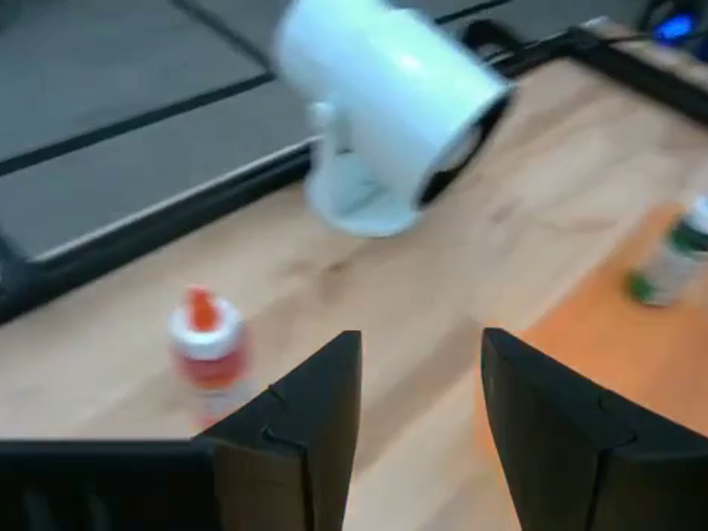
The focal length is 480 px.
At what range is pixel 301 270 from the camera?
1.270 feet

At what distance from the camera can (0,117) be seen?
186.9cm

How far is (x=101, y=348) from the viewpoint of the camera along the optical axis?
332 millimetres

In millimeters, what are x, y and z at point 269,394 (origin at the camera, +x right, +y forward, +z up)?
(-13, 74, -20)

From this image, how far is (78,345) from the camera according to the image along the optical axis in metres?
0.332

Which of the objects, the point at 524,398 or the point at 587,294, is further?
the point at 587,294

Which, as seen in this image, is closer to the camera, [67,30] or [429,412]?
[429,412]

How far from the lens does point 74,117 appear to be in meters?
1.910

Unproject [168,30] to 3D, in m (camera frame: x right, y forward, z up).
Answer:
(-0.923, 2.445, 1.179)

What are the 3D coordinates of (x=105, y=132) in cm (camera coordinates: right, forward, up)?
(-94.1, 186.8, 50.7)

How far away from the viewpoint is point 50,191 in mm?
1651

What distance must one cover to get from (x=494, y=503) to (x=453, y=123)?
0.236 m

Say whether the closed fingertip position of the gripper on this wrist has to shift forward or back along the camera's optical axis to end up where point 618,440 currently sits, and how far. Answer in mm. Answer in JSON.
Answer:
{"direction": "back", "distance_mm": 52}

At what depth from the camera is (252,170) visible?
43.0cm

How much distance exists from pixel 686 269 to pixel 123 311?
1.386ft

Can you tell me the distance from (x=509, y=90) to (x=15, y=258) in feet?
1.159

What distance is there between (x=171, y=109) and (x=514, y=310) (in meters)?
1.960

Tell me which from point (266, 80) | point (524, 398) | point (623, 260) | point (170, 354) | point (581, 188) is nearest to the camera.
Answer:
point (524, 398)

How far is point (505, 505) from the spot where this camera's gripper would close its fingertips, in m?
0.227

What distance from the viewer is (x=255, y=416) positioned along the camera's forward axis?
0.067 metres

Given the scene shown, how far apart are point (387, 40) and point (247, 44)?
2.378 m

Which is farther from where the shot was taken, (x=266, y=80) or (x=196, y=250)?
(x=266, y=80)

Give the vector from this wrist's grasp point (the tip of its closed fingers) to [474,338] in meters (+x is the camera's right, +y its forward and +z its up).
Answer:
(0.075, 0.250, -0.035)

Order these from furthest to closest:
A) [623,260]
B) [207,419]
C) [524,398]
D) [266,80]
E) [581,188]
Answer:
[266,80], [581,188], [623,260], [207,419], [524,398]

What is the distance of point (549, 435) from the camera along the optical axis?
6.9cm

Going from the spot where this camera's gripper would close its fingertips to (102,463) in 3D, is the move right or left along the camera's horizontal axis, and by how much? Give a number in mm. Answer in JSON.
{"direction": "left", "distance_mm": 35}

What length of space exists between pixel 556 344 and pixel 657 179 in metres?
0.286
